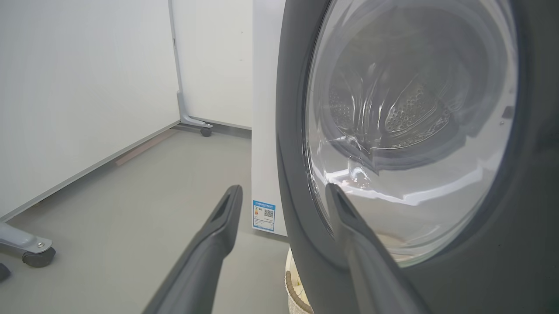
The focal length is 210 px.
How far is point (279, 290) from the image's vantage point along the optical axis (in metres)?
0.502

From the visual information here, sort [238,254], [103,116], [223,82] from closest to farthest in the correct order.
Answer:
[238,254], [103,116], [223,82]

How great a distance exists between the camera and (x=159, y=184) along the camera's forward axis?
0.802 metres

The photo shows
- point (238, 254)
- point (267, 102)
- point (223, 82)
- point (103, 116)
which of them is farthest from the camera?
point (223, 82)

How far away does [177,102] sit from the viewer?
3.730ft

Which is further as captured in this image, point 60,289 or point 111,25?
point 111,25

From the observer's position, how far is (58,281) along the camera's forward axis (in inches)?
18.54

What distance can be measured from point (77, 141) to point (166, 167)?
0.301 metres

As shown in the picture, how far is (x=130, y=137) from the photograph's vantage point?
0.905 meters

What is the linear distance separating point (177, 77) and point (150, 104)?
219mm

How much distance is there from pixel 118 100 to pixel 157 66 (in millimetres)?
240

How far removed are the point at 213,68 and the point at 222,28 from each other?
184 mm

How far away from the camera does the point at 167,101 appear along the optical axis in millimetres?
1068

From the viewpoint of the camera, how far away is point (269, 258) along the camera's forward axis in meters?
0.573

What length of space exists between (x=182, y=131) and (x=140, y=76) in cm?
38.7

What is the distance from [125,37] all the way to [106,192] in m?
0.571

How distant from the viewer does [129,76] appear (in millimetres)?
838

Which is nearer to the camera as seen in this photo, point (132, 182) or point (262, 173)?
point (262, 173)

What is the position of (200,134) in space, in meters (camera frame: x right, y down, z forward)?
(-0.434, -0.090, 1.189)

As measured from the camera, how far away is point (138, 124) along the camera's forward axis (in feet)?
3.051

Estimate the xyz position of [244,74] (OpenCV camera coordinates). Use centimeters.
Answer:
(-16.0, -35.8, 100.7)

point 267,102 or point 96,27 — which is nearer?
point 267,102

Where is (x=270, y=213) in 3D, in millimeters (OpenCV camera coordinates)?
(-24, 164, 574)
